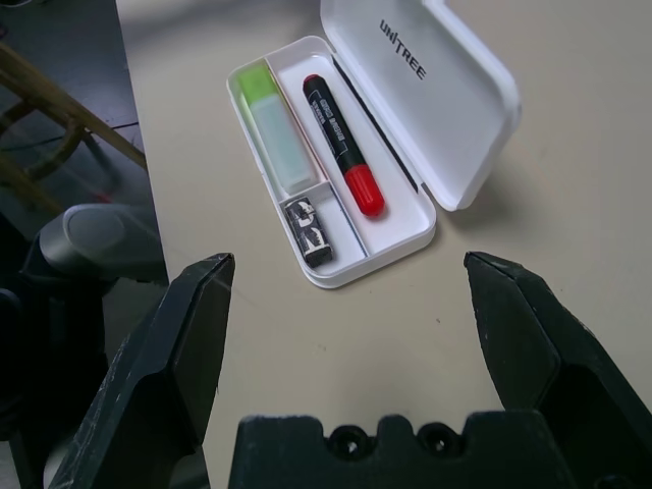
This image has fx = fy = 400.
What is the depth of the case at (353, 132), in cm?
24.1
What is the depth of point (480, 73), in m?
0.20
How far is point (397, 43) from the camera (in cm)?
25.5
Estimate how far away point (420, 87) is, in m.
0.24
